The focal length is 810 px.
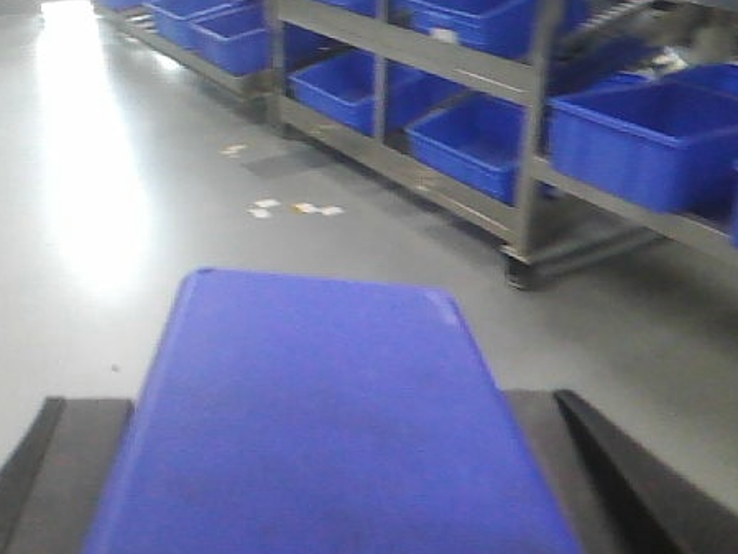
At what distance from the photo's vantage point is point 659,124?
2.15 meters

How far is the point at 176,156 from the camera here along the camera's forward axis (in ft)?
9.60

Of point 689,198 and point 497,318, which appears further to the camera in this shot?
point 497,318

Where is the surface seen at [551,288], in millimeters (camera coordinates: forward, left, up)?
(2210, -482, -28)

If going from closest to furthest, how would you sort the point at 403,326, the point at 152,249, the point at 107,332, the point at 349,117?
the point at 403,326 < the point at 107,332 < the point at 152,249 < the point at 349,117

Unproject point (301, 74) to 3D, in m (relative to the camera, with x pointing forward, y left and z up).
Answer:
(2.982, 0.250, 0.757)

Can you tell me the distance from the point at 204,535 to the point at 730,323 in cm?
221.0

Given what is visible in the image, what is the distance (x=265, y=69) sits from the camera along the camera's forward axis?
10.599ft

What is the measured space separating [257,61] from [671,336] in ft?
6.36

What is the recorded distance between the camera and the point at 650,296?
2.19m

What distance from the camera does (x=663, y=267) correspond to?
2331 millimetres

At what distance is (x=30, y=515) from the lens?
8.5 centimetres

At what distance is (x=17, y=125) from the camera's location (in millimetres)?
3133

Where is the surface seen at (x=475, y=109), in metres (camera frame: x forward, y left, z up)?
(2.627, -0.344, 0.544)

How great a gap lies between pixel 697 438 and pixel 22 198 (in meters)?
2.04

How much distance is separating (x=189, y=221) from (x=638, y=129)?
52.74 inches

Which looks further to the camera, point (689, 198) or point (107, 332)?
point (107, 332)

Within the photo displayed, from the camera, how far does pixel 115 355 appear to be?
1843mm

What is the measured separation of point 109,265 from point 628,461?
223.5cm

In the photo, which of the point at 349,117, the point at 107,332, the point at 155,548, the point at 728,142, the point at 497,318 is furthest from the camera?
the point at 349,117

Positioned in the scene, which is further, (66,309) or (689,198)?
(66,309)

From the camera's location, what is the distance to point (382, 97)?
259.7cm

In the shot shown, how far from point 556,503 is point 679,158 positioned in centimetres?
176.9
